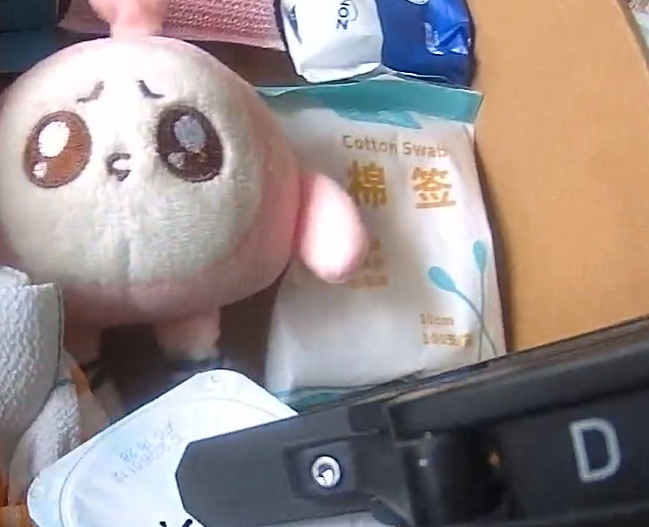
the spot at (75, 438) vs the spot at (472, 398) nearer: the spot at (472, 398)
which farther the spot at (144, 340) or the spot at (577, 92): the spot at (577, 92)
the spot at (392, 257) depth: 21.8 centimeters
depth of the spot at (299, 355): 19.5 centimeters
camera-to-spot at (602, 313) distance: 21.2 centimeters
